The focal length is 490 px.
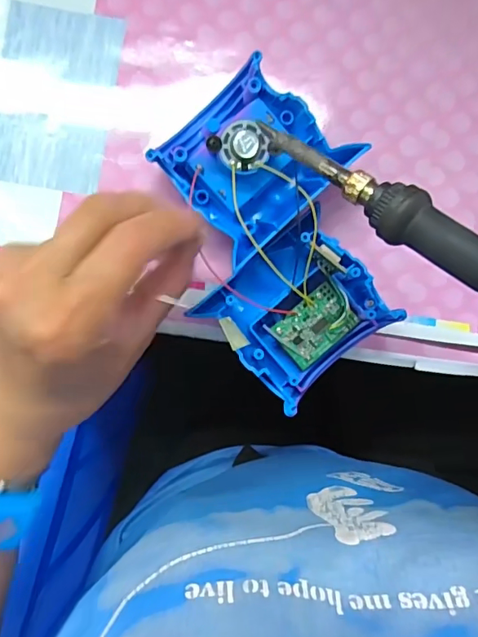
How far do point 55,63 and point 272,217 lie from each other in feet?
0.526

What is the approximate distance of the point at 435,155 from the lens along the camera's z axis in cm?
29.5

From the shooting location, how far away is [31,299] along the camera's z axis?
0.608 ft

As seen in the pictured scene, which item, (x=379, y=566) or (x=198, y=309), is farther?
(x=198, y=309)

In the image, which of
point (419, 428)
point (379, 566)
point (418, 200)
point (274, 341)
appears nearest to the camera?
point (418, 200)

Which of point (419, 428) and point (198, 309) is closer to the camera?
point (198, 309)

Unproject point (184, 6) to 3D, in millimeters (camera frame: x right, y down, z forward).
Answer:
(-33, -188, 295)

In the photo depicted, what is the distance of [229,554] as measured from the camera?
229mm

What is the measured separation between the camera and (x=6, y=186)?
28.7 cm

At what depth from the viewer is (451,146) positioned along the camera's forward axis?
0.294 m

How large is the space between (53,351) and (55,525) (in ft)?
1.009

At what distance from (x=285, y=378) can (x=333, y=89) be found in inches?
6.96

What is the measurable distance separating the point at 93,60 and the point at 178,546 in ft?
0.912

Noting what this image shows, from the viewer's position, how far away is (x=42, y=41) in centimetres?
29.4

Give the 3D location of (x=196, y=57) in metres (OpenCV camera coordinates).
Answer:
(-0.026, -0.157, 0.295)

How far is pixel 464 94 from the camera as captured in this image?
0.294 meters

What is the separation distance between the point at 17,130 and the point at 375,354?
0.833ft

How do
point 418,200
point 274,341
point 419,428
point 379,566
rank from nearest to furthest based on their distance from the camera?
point 418,200 < point 379,566 < point 274,341 < point 419,428

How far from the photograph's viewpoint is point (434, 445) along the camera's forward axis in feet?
1.345

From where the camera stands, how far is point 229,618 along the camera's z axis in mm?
200

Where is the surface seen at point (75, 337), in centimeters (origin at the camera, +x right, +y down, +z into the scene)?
(-6.2, 0.7, 18.5)

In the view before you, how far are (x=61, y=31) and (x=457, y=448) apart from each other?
41.0 cm

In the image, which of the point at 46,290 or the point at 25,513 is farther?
the point at 25,513
